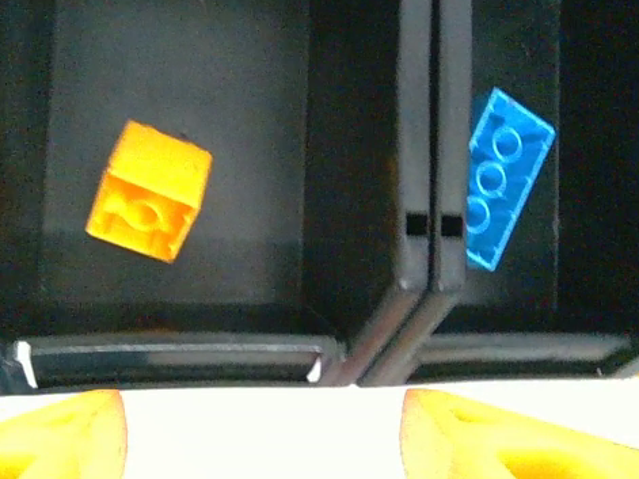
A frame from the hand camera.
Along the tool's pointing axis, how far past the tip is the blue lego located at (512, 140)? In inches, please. About 5 inches.
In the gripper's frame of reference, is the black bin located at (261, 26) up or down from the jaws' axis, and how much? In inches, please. Shift 2 inches up.
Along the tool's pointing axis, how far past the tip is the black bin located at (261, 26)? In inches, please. About 6 inches.
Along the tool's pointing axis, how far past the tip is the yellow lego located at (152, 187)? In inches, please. About 4 inches.
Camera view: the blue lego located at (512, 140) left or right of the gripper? From what I can see, right.
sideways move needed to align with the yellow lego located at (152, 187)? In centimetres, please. About 3 centimetres to the left, I think.
